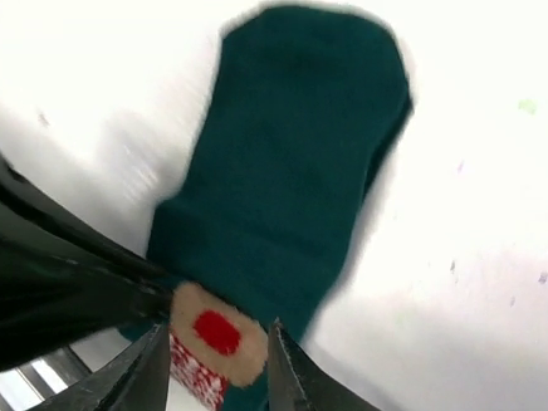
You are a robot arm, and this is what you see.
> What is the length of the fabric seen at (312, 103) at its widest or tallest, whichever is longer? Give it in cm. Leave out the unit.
12.6
